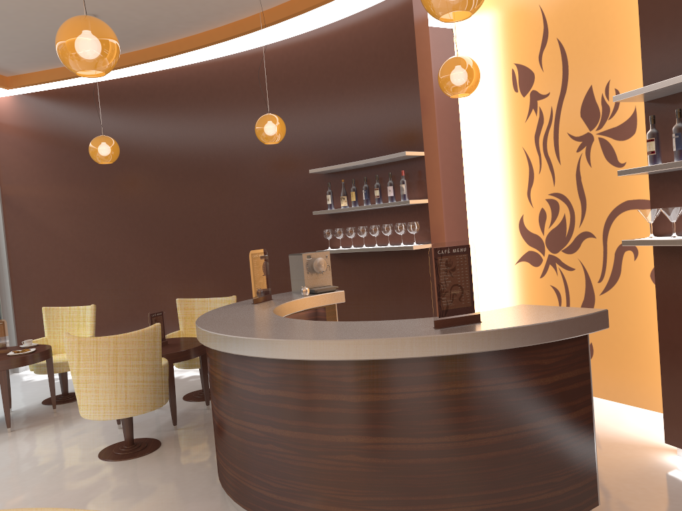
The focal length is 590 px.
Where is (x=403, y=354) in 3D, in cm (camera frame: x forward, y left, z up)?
(272, -29, -46)

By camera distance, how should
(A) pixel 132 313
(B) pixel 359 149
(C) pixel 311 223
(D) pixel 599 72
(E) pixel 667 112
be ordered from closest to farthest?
(E) pixel 667 112 → (D) pixel 599 72 → (B) pixel 359 149 → (C) pixel 311 223 → (A) pixel 132 313

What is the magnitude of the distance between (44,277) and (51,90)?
2.52 m

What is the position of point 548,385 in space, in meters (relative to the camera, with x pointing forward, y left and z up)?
(2.87, -1.01, -0.63)

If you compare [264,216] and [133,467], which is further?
[264,216]

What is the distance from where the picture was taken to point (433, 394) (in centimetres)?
277

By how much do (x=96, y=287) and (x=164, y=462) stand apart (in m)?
4.16

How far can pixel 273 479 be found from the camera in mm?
3116

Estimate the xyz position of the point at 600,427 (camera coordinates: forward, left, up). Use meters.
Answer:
(4.36, -1.91, -1.27)

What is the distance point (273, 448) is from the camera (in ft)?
10.2

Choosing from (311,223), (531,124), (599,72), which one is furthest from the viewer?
(311,223)

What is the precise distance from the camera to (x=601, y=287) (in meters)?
4.91

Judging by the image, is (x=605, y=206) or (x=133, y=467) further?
(x=605, y=206)

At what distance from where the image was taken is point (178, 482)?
4.02 meters

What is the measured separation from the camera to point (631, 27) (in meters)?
4.46

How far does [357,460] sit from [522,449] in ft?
2.60

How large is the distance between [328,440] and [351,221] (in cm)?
364

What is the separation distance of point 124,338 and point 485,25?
438 cm

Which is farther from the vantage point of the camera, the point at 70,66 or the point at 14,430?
the point at 14,430

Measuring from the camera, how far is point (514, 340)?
2748 mm

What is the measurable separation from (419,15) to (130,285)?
16.1 ft

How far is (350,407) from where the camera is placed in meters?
2.85

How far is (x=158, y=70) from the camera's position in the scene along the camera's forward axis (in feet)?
25.2
